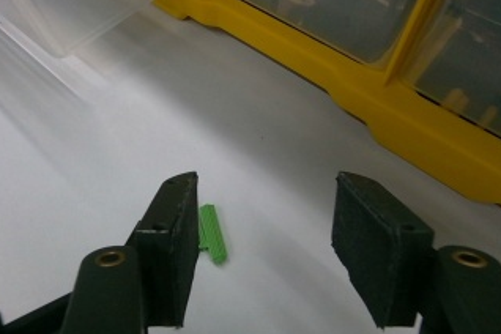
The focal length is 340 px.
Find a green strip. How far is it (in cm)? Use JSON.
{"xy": [211, 244], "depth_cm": 14.0}
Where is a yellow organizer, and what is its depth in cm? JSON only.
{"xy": [430, 104], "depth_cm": 14.4}
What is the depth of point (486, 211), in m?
0.144
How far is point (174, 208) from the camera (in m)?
0.080
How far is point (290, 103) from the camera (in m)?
0.179
